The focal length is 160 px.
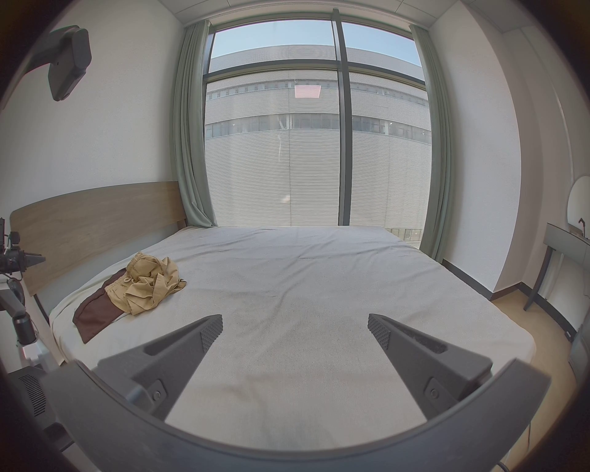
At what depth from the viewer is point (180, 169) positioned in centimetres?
122.6

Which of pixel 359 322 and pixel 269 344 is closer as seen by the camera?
pixel 269 344

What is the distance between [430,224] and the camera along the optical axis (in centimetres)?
130.9

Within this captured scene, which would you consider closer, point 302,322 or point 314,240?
point 302,322

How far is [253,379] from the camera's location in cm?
25.7

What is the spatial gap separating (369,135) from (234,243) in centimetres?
150.3

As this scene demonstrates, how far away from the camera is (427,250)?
138.6 centimetres

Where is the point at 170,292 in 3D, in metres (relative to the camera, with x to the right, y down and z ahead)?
(-0.472, 0.212, 0.491)

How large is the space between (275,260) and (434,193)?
1626mm

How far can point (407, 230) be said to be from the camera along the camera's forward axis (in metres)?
1.494

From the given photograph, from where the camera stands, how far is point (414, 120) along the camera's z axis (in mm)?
1165

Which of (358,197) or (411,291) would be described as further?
(358,197)

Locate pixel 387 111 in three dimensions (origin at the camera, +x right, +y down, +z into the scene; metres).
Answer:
(0.909, -1.229, 1.176)

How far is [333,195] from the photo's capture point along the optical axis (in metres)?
1.526

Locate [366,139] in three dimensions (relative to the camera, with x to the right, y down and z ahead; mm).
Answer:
(674, -906, 1270)

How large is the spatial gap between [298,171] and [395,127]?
1.079 m

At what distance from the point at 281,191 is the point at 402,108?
1.556 m

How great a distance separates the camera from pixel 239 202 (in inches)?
60.71

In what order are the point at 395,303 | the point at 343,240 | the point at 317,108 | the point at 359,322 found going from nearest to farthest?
the point at 359,322 < the point at 395,303 < the point at 343,240 < the point at 317,108

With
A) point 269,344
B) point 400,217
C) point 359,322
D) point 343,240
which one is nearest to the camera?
point 269,344

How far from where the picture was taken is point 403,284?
550mm

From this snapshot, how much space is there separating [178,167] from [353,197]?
66.02 inches

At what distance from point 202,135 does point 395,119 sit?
6.177 feet
